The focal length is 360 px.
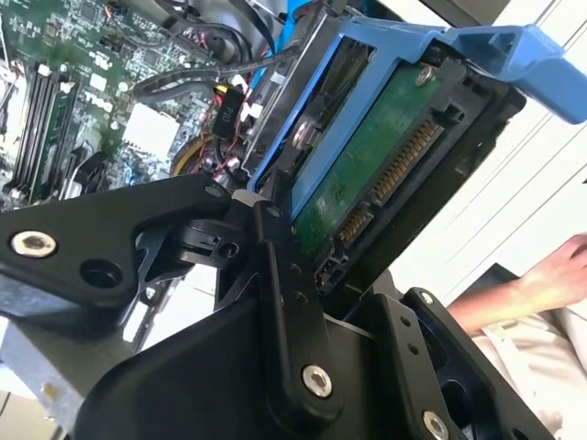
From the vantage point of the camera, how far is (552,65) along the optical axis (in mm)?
73

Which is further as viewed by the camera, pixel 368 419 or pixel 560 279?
pixel 560 279

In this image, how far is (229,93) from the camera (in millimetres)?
158

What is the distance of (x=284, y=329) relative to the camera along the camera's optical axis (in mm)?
72

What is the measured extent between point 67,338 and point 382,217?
0.079 metres

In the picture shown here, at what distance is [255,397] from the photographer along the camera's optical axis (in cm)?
6.5

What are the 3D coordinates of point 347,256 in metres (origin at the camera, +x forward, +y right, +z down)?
(0.108, 0.016, 0.011)

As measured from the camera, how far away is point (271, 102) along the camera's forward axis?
0.841 ft

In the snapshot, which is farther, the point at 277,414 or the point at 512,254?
the point at 512,254

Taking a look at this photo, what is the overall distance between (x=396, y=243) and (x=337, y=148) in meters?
0.038

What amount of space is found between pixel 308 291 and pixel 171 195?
0.147ft

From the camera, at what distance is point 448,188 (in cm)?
9.5

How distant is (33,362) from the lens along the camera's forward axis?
0.062 meters

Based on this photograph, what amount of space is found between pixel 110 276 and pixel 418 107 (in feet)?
0.269

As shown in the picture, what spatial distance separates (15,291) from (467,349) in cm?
10.7

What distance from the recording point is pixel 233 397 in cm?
6.3

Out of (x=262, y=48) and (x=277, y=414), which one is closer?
(x=277, y=414)

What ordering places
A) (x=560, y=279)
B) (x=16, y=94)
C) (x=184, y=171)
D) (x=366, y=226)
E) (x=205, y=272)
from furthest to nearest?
(x=560, y=279) → (x=16, y=94) → (x=184, y=171) → (x=205, y=272) → (x=366, y=226)

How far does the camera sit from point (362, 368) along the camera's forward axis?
0.084 meters

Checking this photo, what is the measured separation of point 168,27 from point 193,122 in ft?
0.280

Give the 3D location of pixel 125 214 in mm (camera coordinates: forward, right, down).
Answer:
(83, -38, -1)

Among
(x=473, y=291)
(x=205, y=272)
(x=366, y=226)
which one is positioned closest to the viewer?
(x=366, y=226)

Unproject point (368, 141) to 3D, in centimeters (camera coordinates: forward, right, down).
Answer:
(11.0, 2.3, -2.3)
